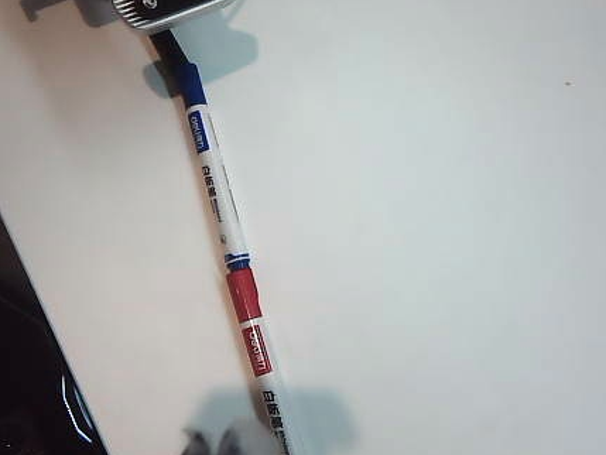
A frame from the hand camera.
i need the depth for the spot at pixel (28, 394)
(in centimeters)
approximately 65.1 cm
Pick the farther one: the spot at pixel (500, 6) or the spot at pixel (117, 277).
the spot at pixel (500, 6)
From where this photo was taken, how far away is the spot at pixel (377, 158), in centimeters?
approximately 44.3 cm
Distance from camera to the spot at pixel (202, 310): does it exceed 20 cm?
yes
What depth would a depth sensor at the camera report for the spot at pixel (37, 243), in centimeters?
approximately 38.8 cm
